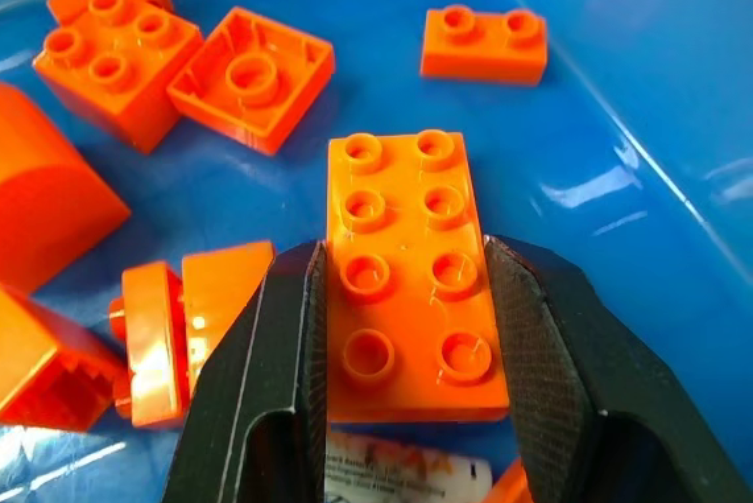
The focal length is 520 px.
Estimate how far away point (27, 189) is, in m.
0.101
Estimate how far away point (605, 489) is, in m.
0.061
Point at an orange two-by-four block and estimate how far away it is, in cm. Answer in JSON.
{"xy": [413, 262], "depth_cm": 9.8}
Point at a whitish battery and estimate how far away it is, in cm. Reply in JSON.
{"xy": [405, 478], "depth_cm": 9.8}
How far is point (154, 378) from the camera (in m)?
0.096
